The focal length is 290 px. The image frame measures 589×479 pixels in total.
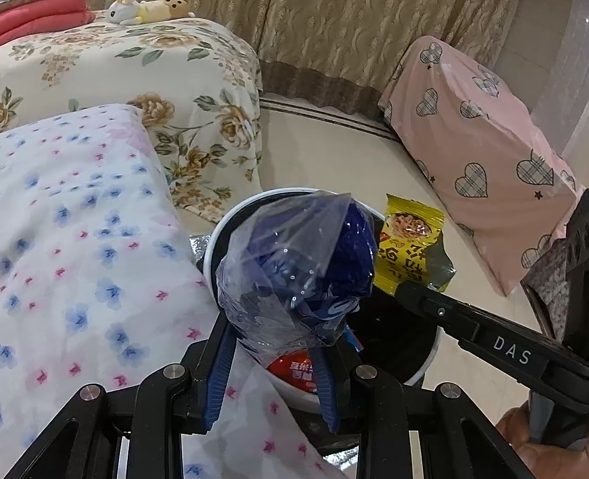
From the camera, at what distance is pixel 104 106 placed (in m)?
0.27

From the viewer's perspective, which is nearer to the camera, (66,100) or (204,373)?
(204,373)

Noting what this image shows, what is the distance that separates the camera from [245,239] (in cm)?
8.2

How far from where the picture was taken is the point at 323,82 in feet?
5.75

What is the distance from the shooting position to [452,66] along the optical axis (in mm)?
1323

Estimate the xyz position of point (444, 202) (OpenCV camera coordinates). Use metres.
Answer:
(0.820, -0.200, 1.404)

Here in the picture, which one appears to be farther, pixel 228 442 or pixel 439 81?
pixel 439 81

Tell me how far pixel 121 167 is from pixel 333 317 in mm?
210

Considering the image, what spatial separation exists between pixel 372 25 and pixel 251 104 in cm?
141.7

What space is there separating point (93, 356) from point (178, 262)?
0.07 meters

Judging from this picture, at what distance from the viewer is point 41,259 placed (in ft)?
0.41

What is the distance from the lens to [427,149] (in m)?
1.49

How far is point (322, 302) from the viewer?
0.07 meters

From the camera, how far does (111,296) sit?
130 mm

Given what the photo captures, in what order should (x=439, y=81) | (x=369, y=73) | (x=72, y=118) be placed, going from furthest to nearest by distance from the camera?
(x=369, y=73), (x=439, y=81), (x=72, y=118)

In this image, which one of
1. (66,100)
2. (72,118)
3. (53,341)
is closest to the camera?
(53,341)

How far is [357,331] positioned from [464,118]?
1.42m

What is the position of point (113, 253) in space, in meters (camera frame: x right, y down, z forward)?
(-0.107, 0.008, 0.146)

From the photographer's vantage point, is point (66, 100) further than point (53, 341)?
Yes

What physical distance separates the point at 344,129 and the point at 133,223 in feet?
5.67

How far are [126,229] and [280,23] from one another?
183.3 cm

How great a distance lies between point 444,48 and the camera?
4.471 ft

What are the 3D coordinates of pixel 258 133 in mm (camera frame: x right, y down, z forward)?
(-114, -353, 906)
